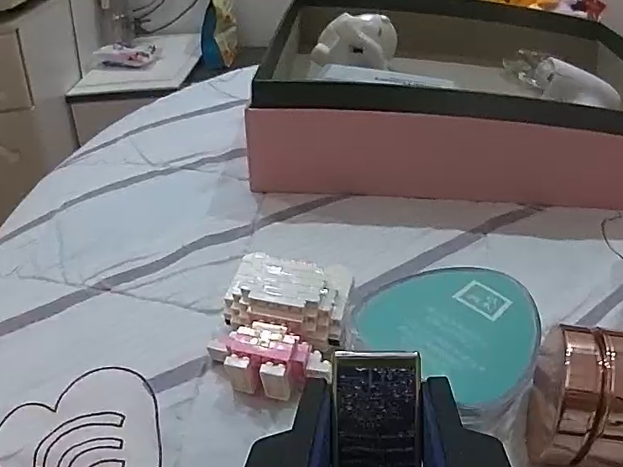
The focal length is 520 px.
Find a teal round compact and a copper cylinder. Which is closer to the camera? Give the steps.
Teal round compact: pixel (473, 323), depth ≈ 15.1 cm
Copper cylinder: pixel (617, 399), depth ≈ 12.7 cm
Depths: 12.7 < 15.1
Closer: copper cylinder
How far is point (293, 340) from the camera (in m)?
0.16
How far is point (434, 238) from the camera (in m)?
0.23
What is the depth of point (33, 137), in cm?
91.3
